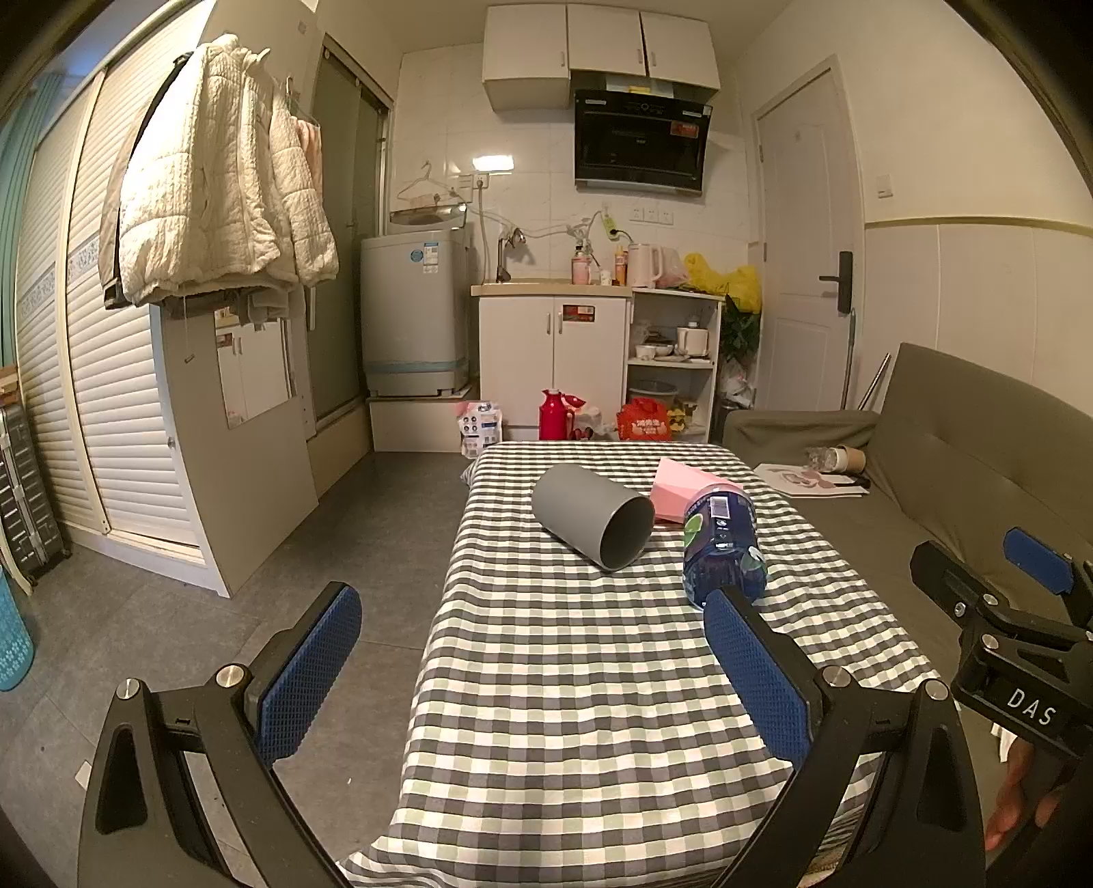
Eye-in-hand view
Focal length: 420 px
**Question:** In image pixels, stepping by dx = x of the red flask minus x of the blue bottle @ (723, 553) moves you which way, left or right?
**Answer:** Left.

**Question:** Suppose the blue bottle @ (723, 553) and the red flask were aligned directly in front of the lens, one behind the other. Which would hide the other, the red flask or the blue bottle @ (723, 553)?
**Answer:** The blue bottle.

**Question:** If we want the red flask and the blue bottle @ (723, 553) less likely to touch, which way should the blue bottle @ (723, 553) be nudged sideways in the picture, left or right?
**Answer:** Right.

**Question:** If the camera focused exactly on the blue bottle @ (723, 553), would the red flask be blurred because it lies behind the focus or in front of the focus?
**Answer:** Behind the focus.

